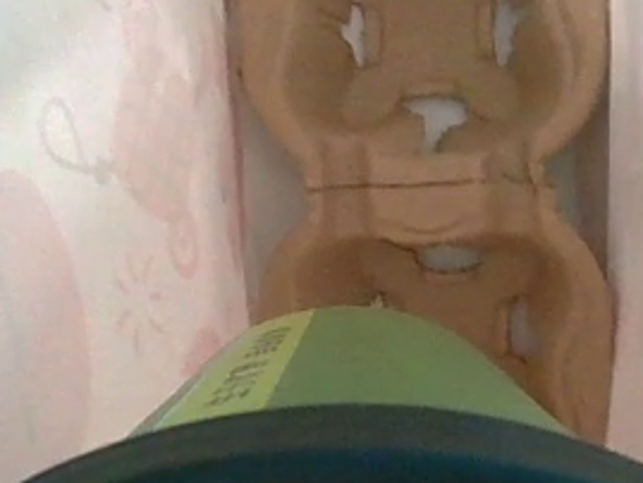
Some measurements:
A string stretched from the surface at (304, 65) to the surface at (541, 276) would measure 9 cm.
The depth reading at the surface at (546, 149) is 27 cm.
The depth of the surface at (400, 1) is 30 cm.
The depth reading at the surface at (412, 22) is 31 cm.
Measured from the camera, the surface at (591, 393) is 27 cm away.
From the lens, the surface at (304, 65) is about 29 cm away.
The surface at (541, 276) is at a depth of 28 cm.
